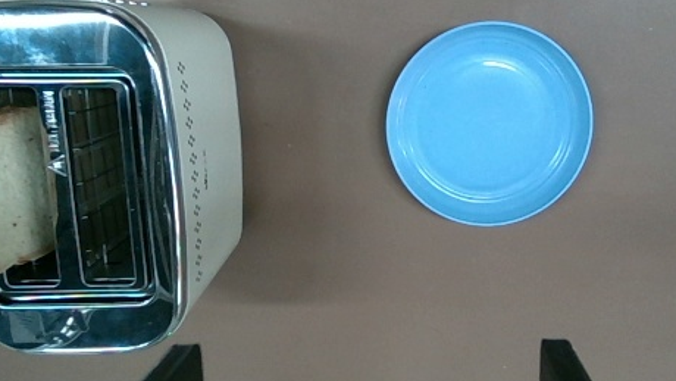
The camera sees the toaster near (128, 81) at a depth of 0.368 metres.
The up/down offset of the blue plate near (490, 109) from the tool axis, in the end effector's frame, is 0.056 metres up.
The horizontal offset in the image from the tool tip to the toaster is 0.174 metres to the left.
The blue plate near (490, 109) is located 0.413 metres from the end effector's fingertips.
